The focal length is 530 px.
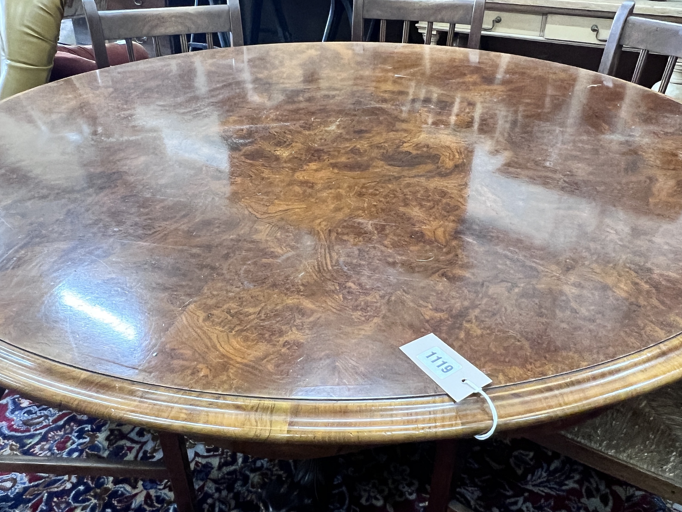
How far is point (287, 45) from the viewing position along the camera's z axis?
161 cm

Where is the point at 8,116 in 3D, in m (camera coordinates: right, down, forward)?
(-0.64, -0.27, 1.02)

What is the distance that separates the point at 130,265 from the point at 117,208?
15 cm

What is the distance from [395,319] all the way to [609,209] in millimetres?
391

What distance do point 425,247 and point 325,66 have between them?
90 cm

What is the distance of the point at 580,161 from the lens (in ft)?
2.88

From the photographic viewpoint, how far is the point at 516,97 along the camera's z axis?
3.87 feet

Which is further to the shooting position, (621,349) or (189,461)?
(189,461)

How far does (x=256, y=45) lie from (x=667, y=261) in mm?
1372

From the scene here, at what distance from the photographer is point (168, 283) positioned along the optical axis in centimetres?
60

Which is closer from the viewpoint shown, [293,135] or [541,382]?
[541,382]

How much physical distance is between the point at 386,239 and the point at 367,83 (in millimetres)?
717

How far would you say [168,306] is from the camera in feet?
1.87

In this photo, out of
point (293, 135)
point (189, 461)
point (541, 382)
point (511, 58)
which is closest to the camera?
point (541, 382)

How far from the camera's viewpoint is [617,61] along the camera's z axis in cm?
143

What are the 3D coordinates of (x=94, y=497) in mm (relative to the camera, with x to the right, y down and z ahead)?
(-528, 516, 1158)

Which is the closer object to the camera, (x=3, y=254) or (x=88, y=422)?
(x=3, y=254)

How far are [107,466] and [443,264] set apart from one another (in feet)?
2.50

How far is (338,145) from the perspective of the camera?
0.96 m

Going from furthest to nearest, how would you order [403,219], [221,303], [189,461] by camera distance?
[189,461]
[403,219]
[221,303]

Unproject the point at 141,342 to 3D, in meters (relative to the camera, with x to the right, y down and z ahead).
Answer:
(-0.20, 0.08, 0.53)

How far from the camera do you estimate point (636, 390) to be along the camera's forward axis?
0.48 m

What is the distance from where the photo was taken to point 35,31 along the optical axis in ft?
5.41
